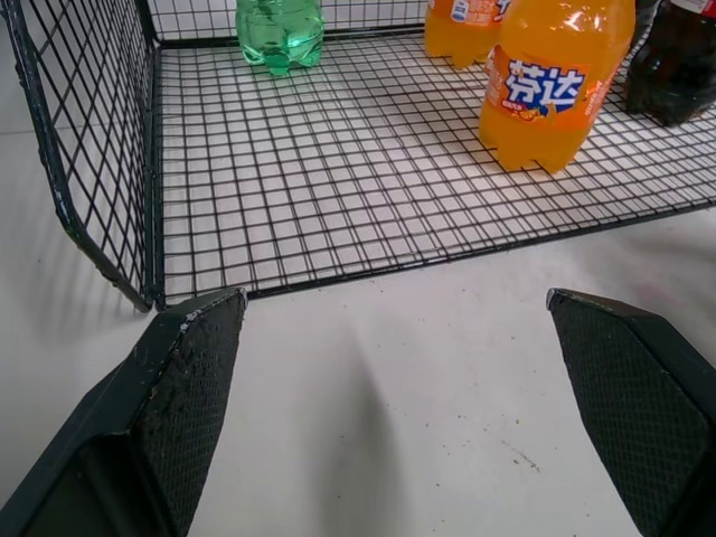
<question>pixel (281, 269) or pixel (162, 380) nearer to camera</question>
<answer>pixel (162, 380)</answer>
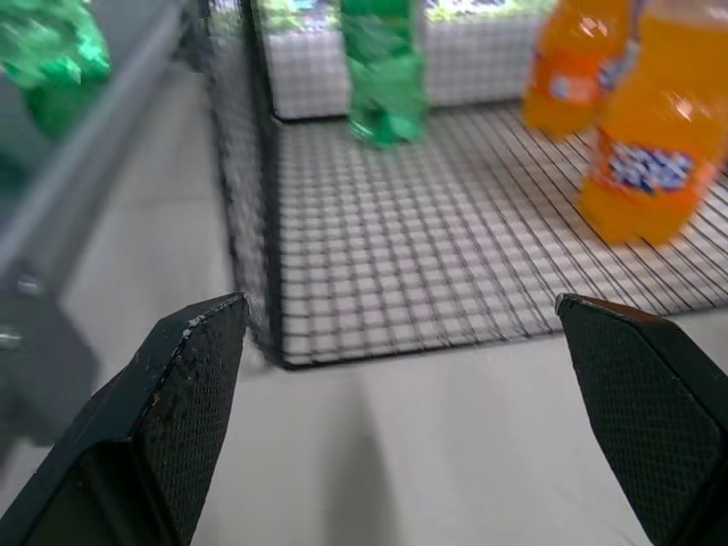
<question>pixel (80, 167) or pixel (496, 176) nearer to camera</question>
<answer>pixel (80, 167)</answer>
